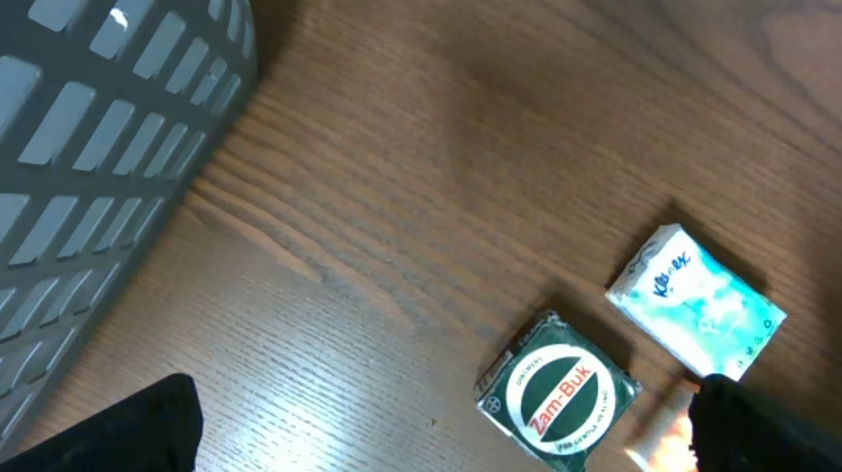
width check, the green Zam-Buk tin vs 30 millimetres: is it wider -> yes
